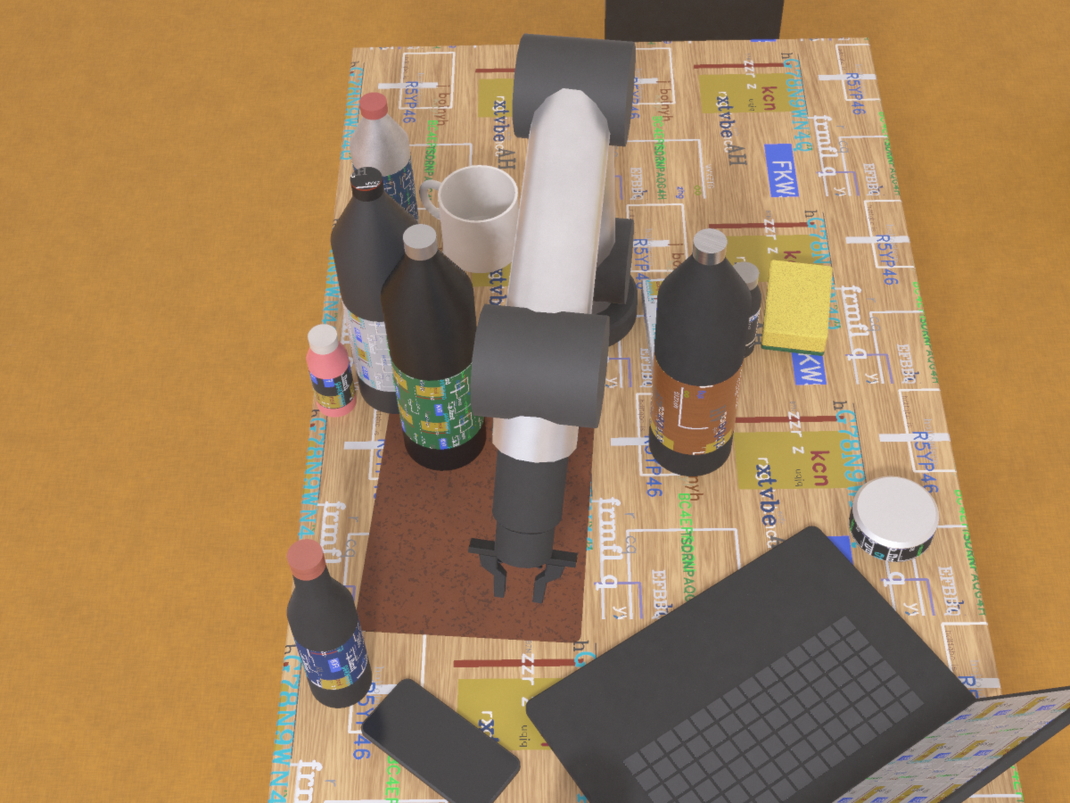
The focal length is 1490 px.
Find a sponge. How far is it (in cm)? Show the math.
Position in the image: (797, 308)
Edge pixels: (765, 304), (829, 311)
Span in pixels = sqrt((829 - 765)^2 + (311 - 304)^2) = 64 px
Real span: about 7.0 cm
Distance = focal length * real span / span in pixels = 1490 * 7.0 / 64 = 163.0 cm
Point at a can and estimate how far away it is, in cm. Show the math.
Position in the image: (893, 518)
Edge pixels: (851, 508), (935, 529)
Span in pixels = sqrt((935 - 851)^2 + (529 - 508)^2) = 87 px
Real span: about 8.4 cm
Distance = focal length * real span / span in pixels = 1490 * 8.4 / 87 = 143.9 cm
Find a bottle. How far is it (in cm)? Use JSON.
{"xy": [432, 353], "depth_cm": 140.3}
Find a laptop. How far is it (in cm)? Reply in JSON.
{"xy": [786, 699], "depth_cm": 138.3}
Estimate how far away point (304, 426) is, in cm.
243.0
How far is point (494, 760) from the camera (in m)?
1.36
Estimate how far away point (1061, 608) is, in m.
2.19
